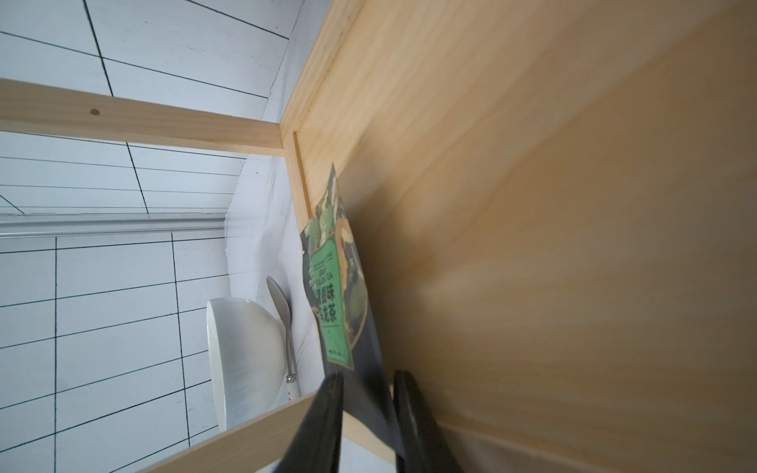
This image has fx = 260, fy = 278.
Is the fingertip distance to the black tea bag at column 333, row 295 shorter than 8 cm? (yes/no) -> Yes.
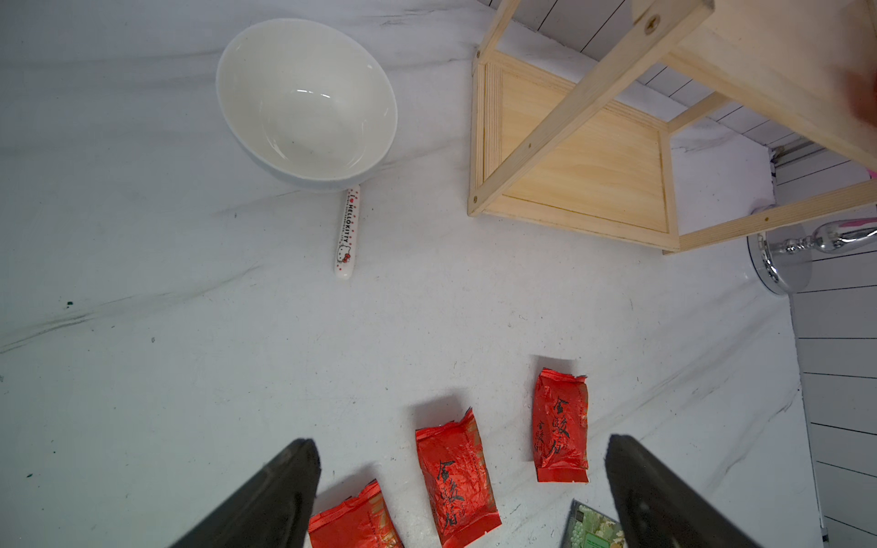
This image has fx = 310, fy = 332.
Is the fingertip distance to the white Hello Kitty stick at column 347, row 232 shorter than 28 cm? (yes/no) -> Yes.
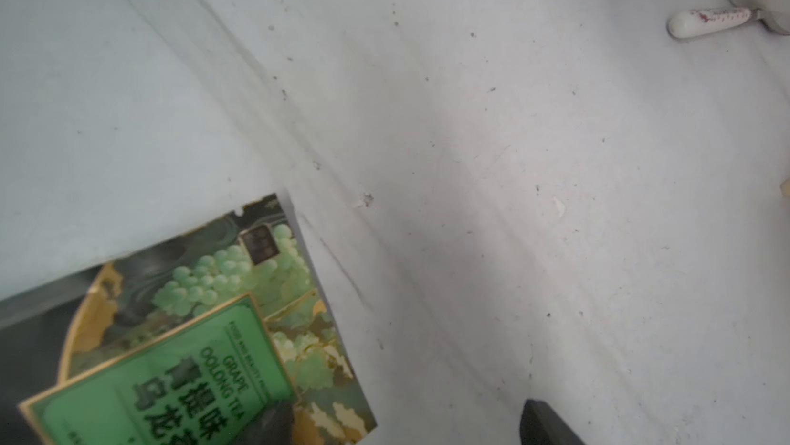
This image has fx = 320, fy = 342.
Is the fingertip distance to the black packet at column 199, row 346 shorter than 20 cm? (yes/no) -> Yes.
